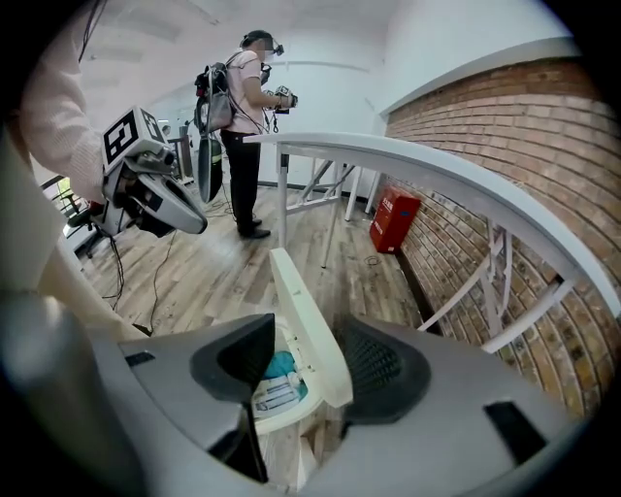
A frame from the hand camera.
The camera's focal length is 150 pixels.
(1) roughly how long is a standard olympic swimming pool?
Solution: 50 metres
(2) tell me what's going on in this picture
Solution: a gripper is at a cream-coloured open container with teal and white things inside, while a person wearing a backpack and headgear stands near a white table in the background.
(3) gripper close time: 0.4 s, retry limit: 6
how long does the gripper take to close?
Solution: the gripper takes 0.4 s to close.
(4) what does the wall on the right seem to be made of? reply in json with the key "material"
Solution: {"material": "brick"}
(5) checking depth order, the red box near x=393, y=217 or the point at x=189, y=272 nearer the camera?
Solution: The point at x=189, y=272
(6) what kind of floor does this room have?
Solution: it's a light, wood-look plank floor.
